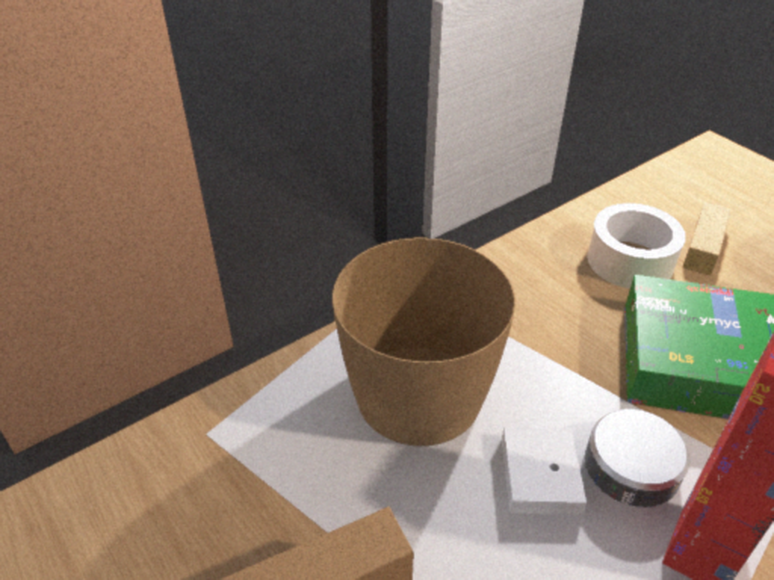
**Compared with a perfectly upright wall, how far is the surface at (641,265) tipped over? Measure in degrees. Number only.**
1

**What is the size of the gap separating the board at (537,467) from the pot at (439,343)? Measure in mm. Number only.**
27

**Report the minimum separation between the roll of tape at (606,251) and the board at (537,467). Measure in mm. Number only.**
237

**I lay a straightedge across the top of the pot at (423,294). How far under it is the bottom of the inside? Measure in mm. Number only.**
133

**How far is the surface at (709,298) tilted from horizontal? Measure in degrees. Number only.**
0

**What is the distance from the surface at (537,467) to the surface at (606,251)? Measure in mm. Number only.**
300

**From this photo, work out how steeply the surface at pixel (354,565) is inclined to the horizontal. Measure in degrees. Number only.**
0

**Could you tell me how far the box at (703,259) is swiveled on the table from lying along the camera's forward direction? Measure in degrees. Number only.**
27

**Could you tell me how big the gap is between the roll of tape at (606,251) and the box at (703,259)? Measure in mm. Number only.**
10

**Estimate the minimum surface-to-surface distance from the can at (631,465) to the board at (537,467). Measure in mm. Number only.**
10

